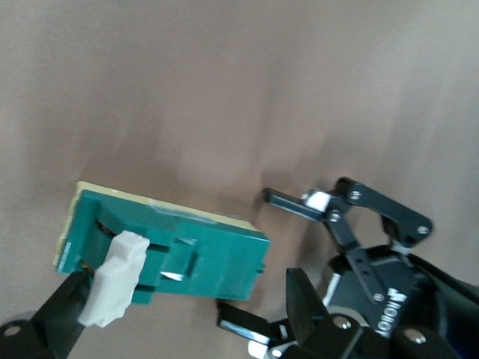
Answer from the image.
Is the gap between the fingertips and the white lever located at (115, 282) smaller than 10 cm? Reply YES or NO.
YES
